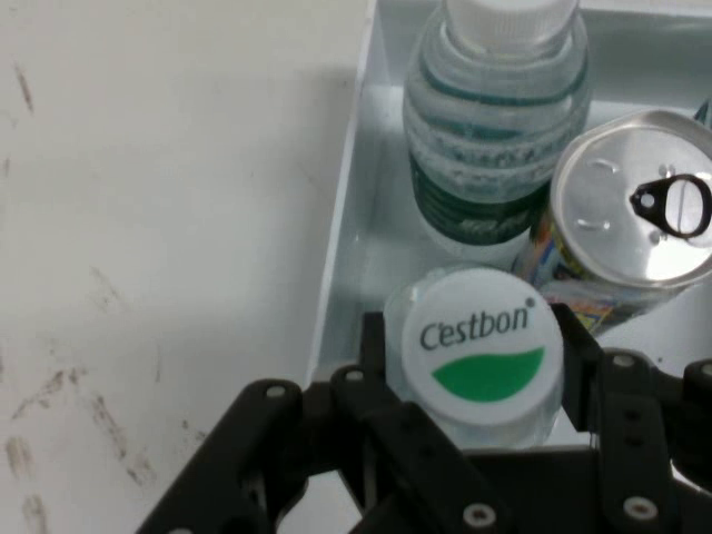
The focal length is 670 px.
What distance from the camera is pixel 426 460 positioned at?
0.345 feet

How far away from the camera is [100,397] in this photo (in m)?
0.328

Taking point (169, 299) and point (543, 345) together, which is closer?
point (543, 345)

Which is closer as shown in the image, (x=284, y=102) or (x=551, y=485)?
(x=551, y=485)

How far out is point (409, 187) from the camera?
32.2 centimetres

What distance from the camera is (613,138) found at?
18.4cm

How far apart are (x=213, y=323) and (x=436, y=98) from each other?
18.2 cm

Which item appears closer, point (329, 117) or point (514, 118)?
point (514, 118)

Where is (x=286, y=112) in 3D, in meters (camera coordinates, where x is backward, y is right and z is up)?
(-0.347, -0.036, 0.079)

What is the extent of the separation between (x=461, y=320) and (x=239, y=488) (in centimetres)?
7.9

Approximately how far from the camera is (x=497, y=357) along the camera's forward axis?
16.5cm

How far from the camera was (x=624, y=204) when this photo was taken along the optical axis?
181mm

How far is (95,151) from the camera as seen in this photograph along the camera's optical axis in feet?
1.167

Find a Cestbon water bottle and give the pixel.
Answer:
(484, 348)

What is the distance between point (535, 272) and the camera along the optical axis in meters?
0.226

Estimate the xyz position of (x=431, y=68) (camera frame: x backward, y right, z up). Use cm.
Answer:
(-18.5, 2.0, 5.4)

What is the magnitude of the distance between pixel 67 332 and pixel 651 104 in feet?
0.967

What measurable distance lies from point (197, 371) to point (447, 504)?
0.810 feet
